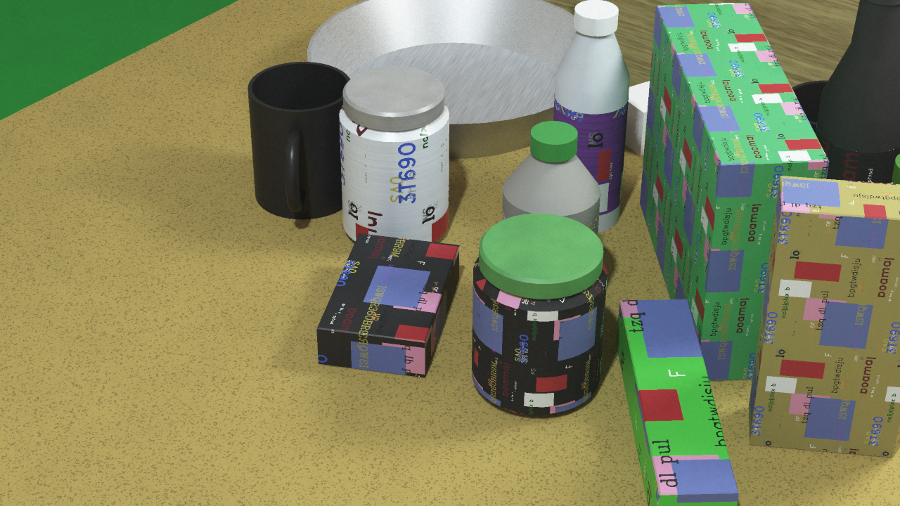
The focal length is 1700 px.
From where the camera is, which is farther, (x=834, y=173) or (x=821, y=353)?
(x=834, y=173)

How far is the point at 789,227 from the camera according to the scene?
37.53 inches

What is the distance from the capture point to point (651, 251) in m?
1.220

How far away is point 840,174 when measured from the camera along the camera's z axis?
112.7cm

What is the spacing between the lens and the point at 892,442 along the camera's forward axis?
1029 mm

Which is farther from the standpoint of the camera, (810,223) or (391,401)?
(391,401)

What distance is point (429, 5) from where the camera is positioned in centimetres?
147.4

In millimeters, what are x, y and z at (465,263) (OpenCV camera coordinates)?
(11, 7, 1207)

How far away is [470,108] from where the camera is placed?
138.3cm

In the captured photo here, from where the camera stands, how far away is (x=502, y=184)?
129.4 cm

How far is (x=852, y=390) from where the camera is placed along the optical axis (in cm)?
101.1

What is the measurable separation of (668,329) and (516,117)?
0.273 m

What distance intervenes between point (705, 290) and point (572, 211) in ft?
0.322

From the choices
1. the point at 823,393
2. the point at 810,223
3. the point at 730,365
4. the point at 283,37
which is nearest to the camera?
the point at 810,223

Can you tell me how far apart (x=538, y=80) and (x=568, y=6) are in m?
0.492

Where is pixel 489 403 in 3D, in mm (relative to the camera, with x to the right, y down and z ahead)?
(25, 95, 1078)

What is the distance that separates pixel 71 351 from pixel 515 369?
301 mm

